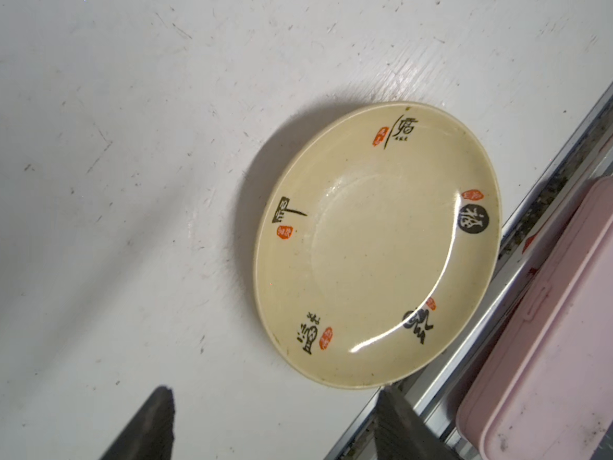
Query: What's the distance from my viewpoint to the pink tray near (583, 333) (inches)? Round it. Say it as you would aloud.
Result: Ten inches
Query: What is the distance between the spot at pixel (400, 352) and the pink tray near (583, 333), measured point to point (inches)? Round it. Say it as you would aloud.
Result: Five inches
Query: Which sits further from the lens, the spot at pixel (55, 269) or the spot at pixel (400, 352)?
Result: The spot at pixel (400, 352)
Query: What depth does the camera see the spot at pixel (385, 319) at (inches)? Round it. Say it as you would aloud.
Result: Nine inches
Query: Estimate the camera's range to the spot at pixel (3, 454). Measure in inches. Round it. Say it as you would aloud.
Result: Seven inches
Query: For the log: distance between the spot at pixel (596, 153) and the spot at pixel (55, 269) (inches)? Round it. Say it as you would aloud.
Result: Fourteen inches
